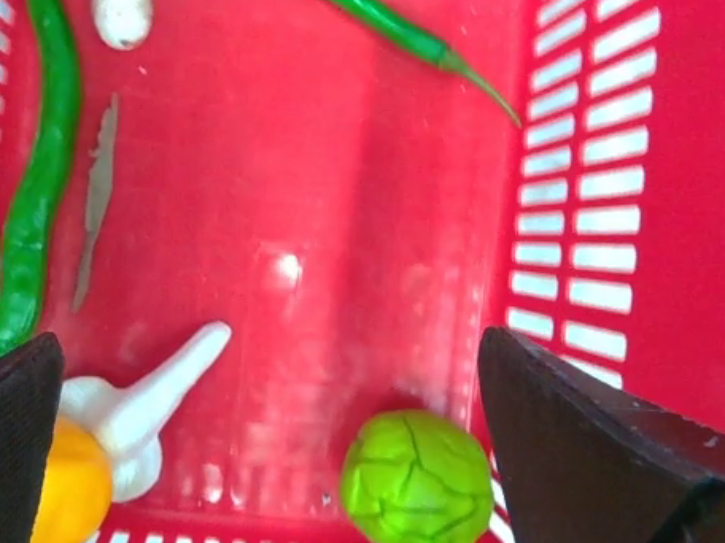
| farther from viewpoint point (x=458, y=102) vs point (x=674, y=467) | point (x=458, y=102) |
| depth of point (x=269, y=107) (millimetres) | 340 |
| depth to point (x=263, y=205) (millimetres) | 341 |
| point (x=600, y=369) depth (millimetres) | 281 |
